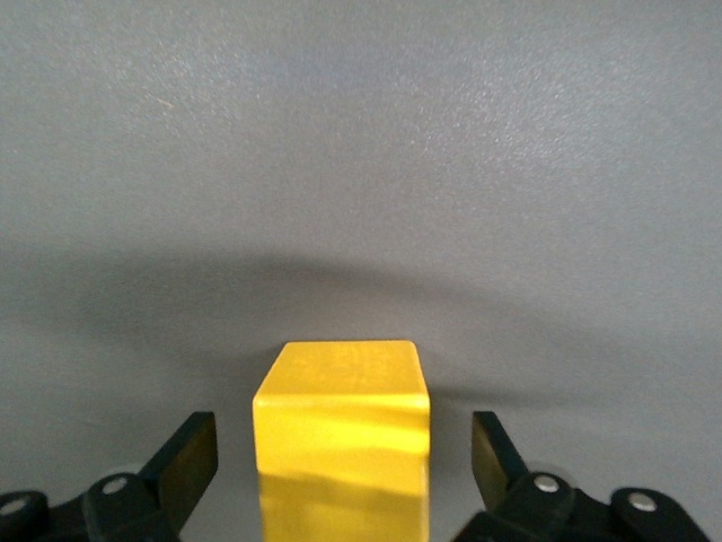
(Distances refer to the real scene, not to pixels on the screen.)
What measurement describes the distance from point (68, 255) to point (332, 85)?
118 millimetres

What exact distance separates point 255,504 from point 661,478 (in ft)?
0.552

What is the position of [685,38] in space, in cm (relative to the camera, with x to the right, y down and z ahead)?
(11.4, -8.3, 15.4)

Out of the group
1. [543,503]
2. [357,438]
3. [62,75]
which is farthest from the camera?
[62,75]

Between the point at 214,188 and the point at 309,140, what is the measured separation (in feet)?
0.128

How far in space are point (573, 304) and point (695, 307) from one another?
4.8cm

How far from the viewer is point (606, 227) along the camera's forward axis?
0.537 ft

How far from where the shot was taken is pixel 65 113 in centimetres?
15.6

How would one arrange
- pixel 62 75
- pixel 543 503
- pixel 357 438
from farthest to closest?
pixel 62 75, pixel 357 438, pixel 543 503

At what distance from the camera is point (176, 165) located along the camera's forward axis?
0.522ft

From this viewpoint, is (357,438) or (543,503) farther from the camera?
(357,438)

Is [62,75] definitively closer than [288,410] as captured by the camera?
No

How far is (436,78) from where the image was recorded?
155 mm

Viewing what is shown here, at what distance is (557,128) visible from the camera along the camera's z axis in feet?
0.519

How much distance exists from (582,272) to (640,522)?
9.6 cm

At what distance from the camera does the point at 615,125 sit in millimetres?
158

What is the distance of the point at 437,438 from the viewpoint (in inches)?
6.88

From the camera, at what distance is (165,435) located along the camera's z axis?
174mm

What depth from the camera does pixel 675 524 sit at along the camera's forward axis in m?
0.089

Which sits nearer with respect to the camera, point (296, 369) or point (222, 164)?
point (296, 369)

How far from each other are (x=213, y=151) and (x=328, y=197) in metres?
0.045

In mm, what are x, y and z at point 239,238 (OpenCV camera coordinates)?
(-46, -13, 163)

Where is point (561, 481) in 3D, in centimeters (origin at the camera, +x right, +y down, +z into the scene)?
(4.7, 5.0, 10.4)
